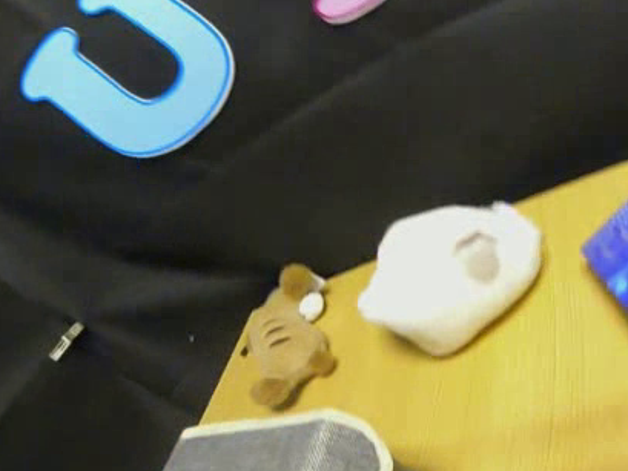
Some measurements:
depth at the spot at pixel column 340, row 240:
800 mm.
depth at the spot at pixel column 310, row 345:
629 mm.
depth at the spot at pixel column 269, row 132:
698 mm.
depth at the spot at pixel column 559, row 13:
481 mm.
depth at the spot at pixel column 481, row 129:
611 mm.
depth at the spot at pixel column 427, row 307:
453 mm.
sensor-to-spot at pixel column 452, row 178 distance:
673 mm.
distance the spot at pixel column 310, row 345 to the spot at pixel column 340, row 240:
234 mm.
